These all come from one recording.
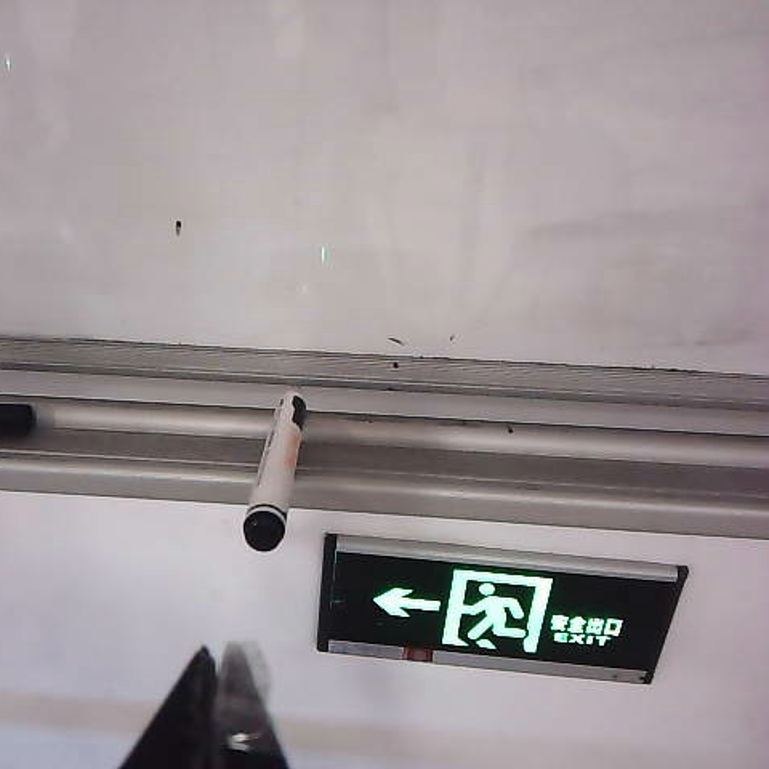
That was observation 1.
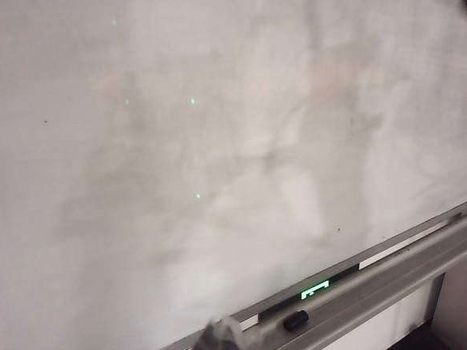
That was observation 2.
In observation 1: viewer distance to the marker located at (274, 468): 11.4 inches
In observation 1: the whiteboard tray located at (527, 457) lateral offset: 4.8 inches right
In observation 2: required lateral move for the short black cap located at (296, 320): right
